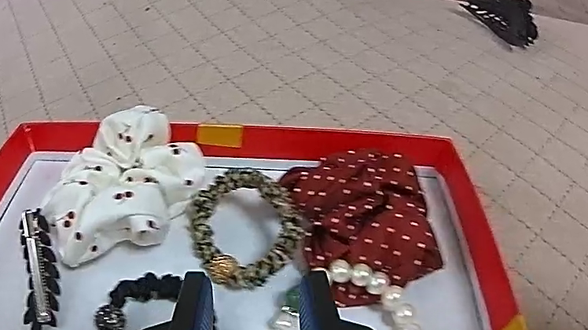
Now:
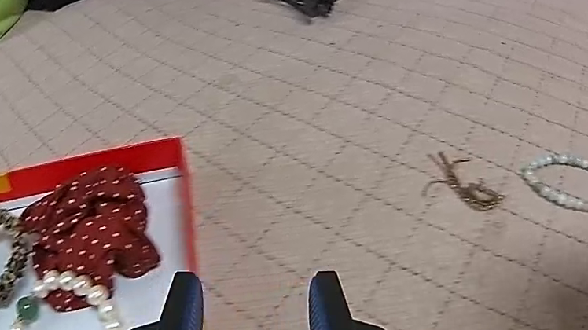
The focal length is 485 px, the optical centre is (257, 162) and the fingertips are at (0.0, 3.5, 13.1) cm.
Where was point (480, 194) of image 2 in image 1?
out of view
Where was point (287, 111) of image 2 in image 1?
[515, 136]
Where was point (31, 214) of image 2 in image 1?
[300, 186]
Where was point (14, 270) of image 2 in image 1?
[287, 251]
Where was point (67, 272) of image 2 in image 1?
[362, 265]
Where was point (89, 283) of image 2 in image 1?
[387, 281]
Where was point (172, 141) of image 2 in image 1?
[441, 141]
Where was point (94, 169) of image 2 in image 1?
[365, 151]
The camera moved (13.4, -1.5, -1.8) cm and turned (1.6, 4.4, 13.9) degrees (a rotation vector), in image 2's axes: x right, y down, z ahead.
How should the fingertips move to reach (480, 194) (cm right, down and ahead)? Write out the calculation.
Same point in image 1: out of view, so can't triangulate
Estimated depth ≈ 26.1 cm
Right of the camera ≈ 13.0 cm
Down from the camera ≈ 1.9 cm
Offset = (right, down, depth) - fingertips = (13.0, 1.9, 26.1) - (0.0, 3.5, 13.1) = (13.0, -1.6, 13.0) cm
Would closing now pinch that exact spot? no
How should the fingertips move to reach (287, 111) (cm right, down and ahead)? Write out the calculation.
Same point in image 1: (515, 136)
Lens distortion: too large to triangulate
Estimated depth ≈ 35.4 cm
Right of the camera = (x - centre x) · depth / focal length = (287 - 257) · 35.4 / 485 = 2.2 cm
Down from the camera = (y - centre y) · depth / focal length = (111 - 162) · 35.4 / 485 = -3.7 cm
Offset = (right, down, depth) - fingertips = (2.2, -3.7, 35.4) - (0.0, 3.5, 13.1) = (2.2, -7.2, 22.3) cm
Would closing now pinch that exact spot? no
